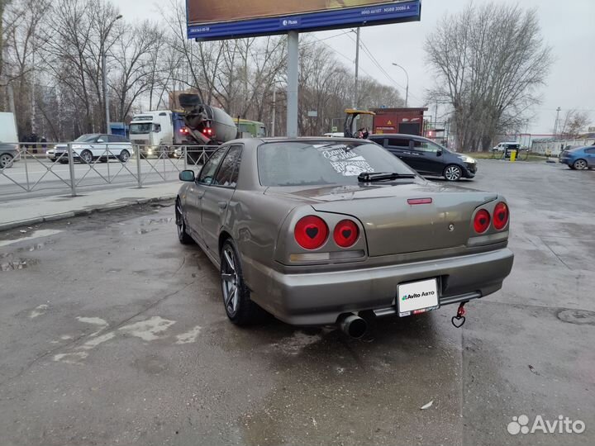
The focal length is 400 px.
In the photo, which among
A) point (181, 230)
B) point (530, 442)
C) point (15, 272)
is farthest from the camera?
point (181, 230)

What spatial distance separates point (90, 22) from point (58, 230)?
35452 millimetres

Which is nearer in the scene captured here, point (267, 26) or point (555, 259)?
point (555, 259)

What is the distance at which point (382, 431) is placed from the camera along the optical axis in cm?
210

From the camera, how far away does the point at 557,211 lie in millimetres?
9242

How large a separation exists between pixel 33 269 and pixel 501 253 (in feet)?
16.4

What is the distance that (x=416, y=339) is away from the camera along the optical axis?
10.2 feet

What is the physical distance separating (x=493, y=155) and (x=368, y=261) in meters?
40.9

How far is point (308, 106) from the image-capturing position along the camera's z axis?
57.5m

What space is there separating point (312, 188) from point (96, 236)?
4.84 m

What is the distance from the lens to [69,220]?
299 inches

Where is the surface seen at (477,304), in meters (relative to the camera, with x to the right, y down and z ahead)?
(1.73, 0.78, 3.83)

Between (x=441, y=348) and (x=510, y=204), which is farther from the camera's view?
(x=510, y=204)

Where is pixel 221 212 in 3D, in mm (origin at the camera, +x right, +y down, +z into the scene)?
(-682, -92, 3555)

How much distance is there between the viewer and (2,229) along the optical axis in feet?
21.7

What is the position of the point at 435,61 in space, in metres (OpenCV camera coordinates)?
(16.80, -19.61, 48.34)

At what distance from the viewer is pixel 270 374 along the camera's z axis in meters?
2.62

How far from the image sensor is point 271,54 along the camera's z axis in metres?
38.0

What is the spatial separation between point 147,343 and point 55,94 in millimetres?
54150

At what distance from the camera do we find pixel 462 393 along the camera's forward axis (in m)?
2.43

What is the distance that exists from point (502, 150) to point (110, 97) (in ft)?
149

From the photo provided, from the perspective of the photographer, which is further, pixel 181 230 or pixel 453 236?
pixel 181 230

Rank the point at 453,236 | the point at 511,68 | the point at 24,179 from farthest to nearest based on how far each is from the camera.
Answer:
the point at 511,68 > the point at 24,179 > the point at 453,236
